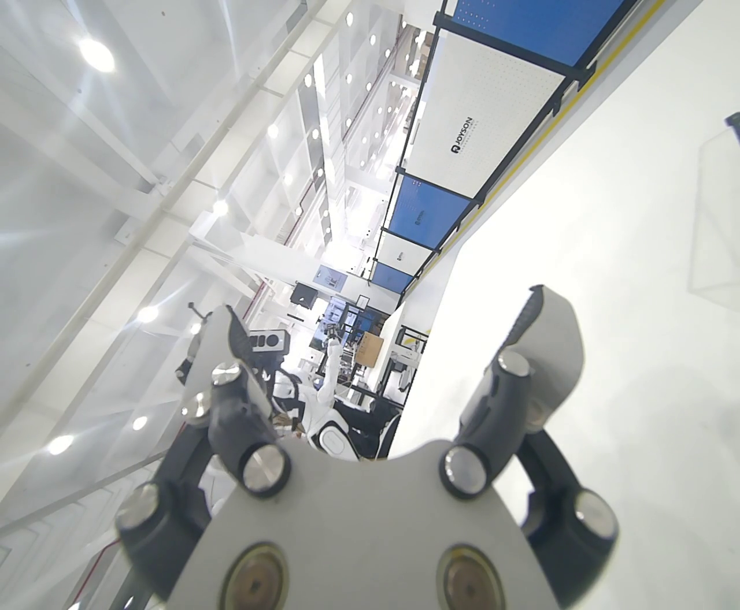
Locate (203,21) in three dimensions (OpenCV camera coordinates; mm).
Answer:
(-1932, -2743, 2658)

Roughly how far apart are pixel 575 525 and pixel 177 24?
4.10 meters

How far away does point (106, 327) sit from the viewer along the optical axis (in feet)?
8.39

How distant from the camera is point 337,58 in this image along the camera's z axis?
13.693 ft

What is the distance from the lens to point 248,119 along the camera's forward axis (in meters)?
3.28

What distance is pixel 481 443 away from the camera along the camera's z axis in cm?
6.3

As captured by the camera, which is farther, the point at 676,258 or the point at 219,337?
the point at 676,258

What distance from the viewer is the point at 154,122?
8.595 ft

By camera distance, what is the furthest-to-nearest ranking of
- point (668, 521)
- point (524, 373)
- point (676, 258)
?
point (676, 258)
point (668, 521)
point (524, 373)

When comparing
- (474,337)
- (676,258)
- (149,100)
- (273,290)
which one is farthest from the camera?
(273,290)

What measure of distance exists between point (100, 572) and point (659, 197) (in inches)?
264.84

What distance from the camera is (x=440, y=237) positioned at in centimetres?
371.0

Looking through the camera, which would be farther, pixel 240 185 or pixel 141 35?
pixel 240 185

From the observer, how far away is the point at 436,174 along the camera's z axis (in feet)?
9.18

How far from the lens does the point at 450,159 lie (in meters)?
2.56

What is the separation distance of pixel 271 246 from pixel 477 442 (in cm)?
407.5

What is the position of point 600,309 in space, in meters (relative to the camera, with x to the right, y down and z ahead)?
(0.175, 0.021, 0.213)

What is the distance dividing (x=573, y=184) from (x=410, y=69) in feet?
21.56

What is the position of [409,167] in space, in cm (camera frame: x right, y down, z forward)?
(21.7, -131.5, 285.7)

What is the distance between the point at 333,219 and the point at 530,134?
4293mm

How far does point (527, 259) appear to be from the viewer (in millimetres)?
358

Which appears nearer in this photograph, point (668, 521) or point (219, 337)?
point (219, 337)

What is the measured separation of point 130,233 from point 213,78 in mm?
1995
